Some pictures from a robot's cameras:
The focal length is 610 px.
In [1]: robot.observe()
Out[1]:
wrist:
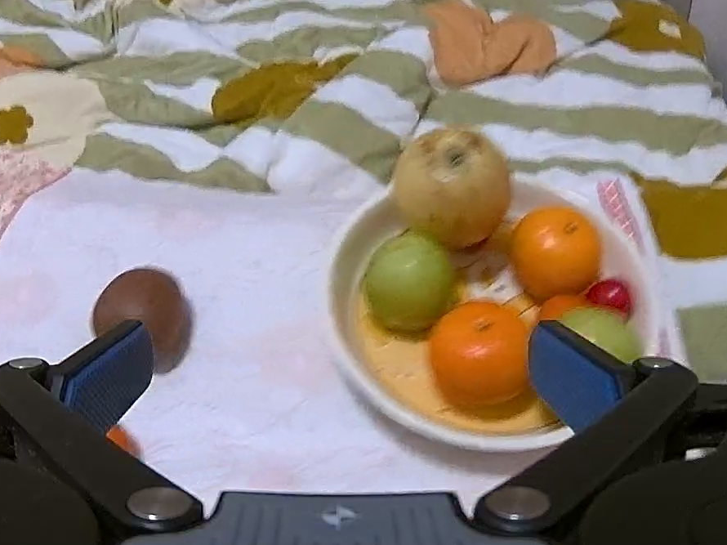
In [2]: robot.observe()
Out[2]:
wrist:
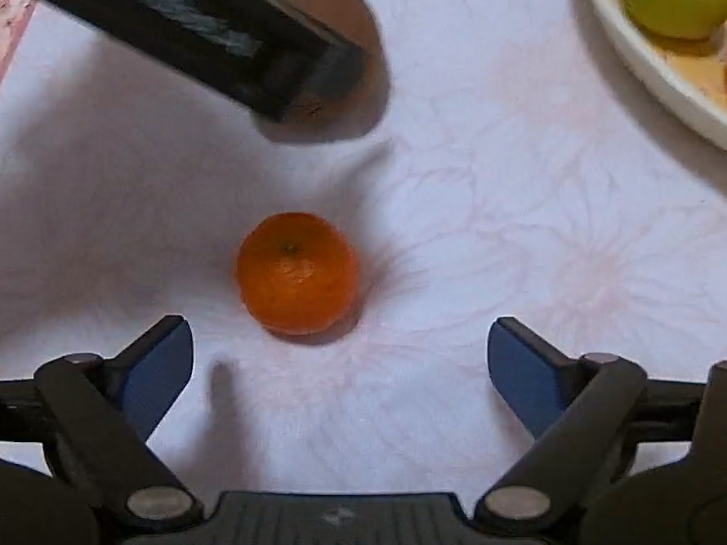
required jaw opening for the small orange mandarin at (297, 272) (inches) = 1.4
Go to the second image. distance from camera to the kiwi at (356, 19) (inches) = 8.0
